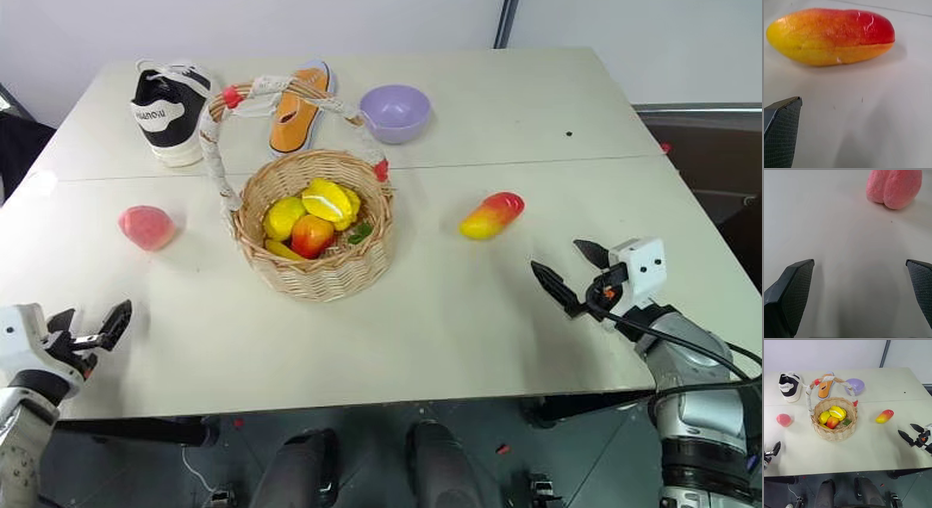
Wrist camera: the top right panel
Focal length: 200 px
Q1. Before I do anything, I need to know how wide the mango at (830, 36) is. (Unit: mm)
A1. 49

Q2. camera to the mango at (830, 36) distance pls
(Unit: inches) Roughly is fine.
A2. 7

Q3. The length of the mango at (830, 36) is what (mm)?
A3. 117

